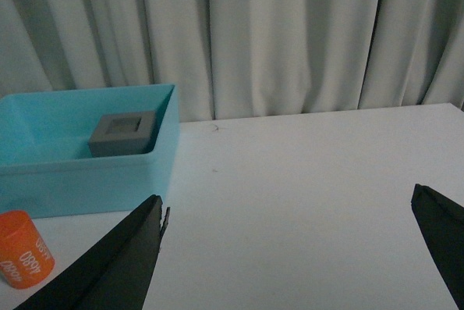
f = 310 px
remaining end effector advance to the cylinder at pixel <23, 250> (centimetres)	15
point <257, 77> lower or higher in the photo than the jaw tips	higher
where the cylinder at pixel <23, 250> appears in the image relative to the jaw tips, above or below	below
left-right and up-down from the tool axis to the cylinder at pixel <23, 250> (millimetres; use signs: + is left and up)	(257, -215)
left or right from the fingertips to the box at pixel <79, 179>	left
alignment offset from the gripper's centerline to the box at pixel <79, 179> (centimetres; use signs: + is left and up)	(24, -20)
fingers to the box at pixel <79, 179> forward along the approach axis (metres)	0.25
